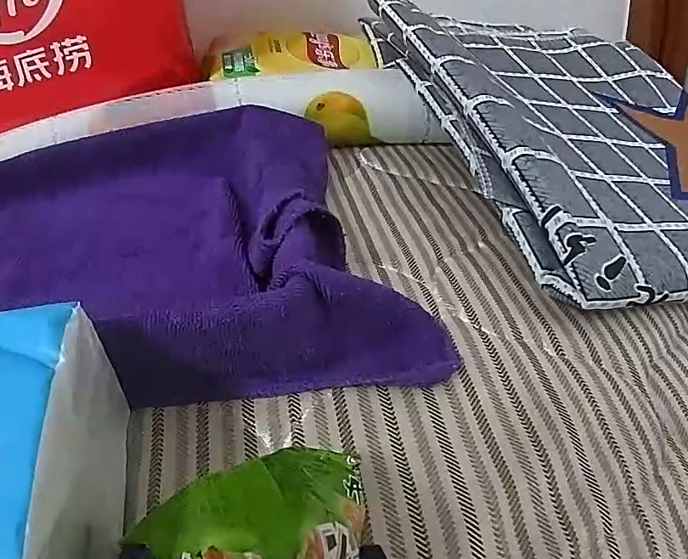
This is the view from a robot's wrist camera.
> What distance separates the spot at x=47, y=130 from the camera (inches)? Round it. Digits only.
12
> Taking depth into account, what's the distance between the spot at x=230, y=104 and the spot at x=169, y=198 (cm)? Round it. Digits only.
8
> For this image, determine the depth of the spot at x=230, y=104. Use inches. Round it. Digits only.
13
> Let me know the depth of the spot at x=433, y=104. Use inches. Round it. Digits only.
13
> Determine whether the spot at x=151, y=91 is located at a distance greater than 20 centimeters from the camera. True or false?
true
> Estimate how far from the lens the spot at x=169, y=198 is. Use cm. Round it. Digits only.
29
